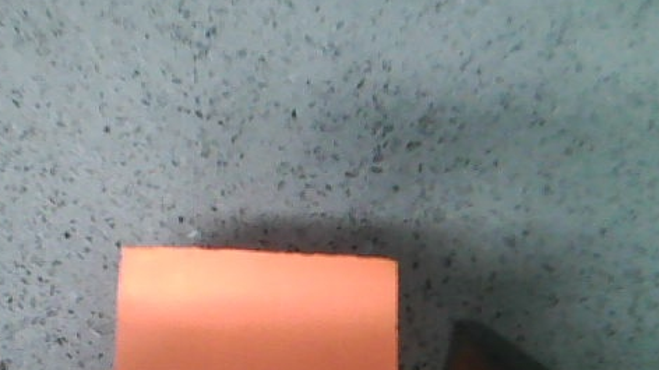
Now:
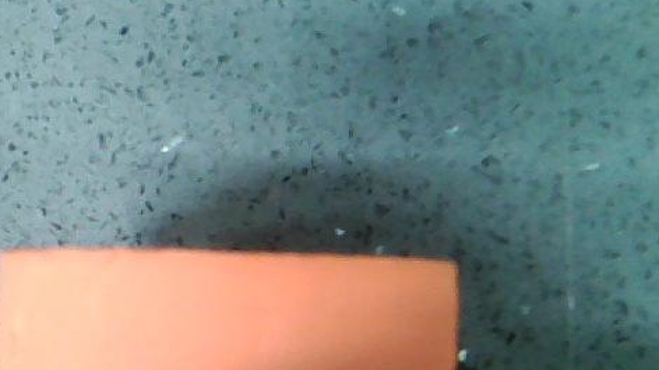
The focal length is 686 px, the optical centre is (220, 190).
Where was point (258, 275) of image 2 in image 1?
moved
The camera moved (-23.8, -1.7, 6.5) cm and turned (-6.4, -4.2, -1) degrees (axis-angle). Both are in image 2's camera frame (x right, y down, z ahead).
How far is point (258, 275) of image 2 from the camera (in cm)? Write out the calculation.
Same point in image 1: it moved, so can't triangulate
Estimated depth ≈ 8.2 cm
